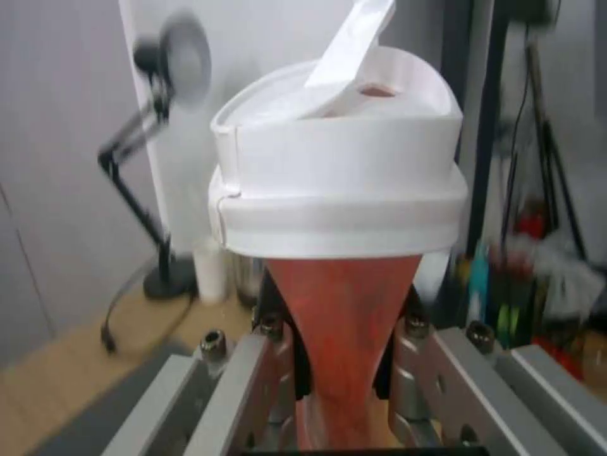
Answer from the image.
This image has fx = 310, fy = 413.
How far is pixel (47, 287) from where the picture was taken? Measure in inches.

38.7 in.

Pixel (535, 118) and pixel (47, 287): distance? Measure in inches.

102.4 in.

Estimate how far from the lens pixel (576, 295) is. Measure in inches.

54.3 in.

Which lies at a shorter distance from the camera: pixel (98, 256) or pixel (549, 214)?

Pixel (98, 256).

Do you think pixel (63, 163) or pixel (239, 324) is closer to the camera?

Pixel (239, 324).

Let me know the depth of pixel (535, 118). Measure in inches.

77.1 in.

